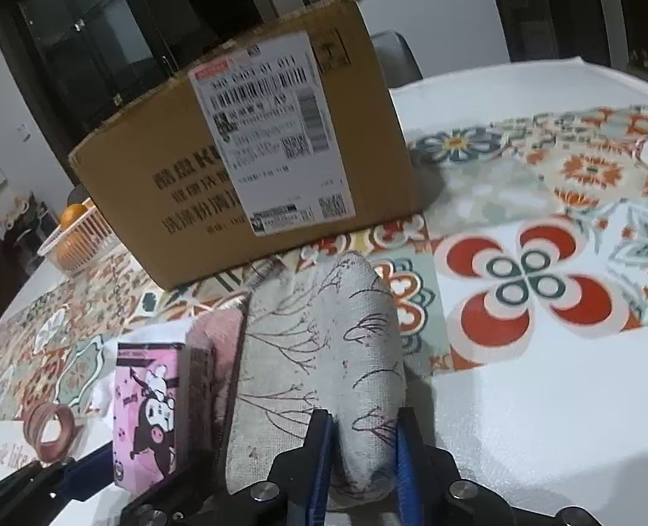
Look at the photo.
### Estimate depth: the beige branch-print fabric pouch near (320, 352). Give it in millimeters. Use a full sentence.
Along the camera's viewing axis, the beige branch-print fabric pouch near (320, 352) is 134 mm out.

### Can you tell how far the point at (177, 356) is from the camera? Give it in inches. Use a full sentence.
The point at (177, 356) lies at roughly 5.5 in from the camera.

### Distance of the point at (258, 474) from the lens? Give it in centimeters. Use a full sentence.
In camera coordinates, the point at (258, 474) has a depth of 11.1 cm.

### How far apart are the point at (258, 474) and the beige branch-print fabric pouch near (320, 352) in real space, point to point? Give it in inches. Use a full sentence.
In the real scene, the point at (258, 474) and the beige branch-print fabric pouch near (320, 352) are separated by 2.0 in, point to point.

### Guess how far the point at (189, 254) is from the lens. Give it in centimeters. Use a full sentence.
The range from the camera to the point at (189, 254) is 28.3 cm.

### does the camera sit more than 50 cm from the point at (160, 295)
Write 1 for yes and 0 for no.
0

